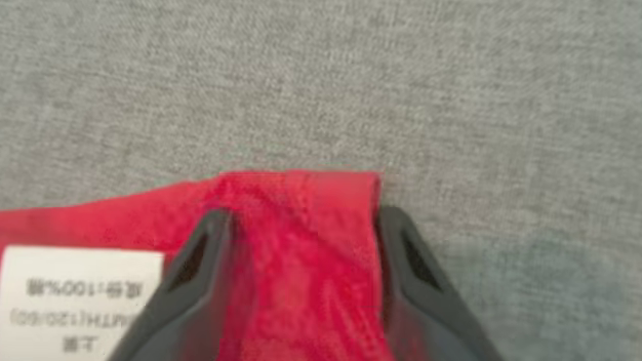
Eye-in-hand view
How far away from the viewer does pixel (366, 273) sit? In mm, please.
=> approximately 93 mm
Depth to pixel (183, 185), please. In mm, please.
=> approximately 103 mm
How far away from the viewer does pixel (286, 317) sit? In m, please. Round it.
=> approximately 0.10 m
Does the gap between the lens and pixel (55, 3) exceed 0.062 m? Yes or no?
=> yes
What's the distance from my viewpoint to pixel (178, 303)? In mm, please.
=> approximately 77 mm
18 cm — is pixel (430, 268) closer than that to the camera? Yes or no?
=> yes
